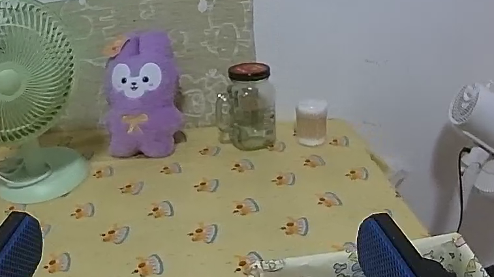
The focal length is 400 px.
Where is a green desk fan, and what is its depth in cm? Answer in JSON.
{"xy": [0, 77], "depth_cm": 47.1}
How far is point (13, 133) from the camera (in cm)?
52.6
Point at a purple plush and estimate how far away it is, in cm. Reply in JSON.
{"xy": [141, 77], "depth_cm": 69.3}
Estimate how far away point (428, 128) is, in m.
0.820
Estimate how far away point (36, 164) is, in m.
0.636
